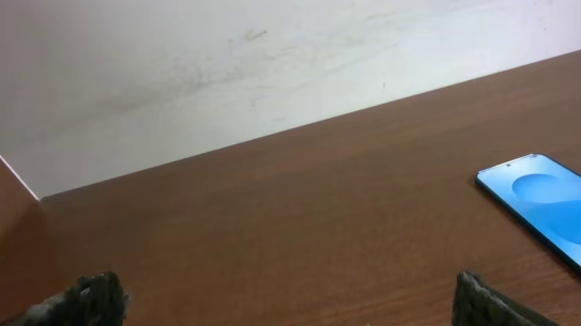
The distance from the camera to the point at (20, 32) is 22 in.
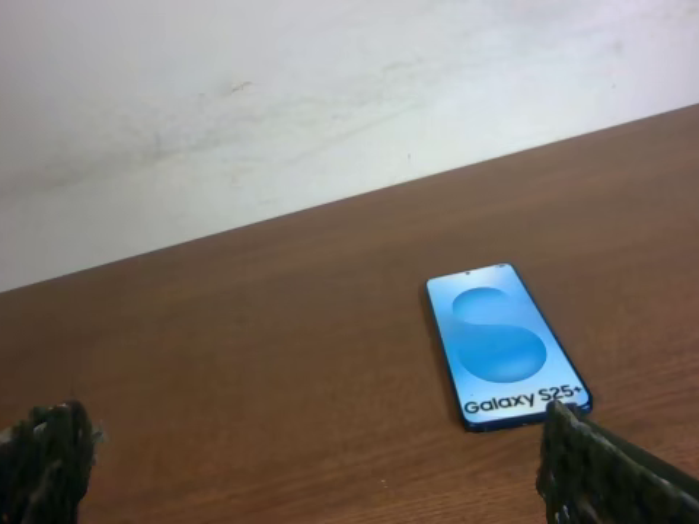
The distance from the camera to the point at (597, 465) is 3 in.
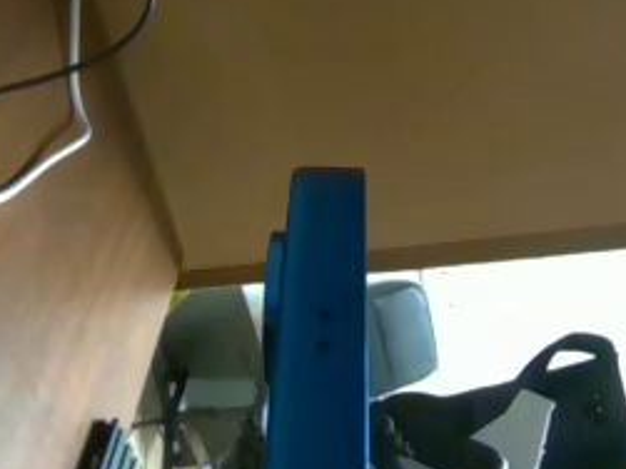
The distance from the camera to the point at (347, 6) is 34 in.
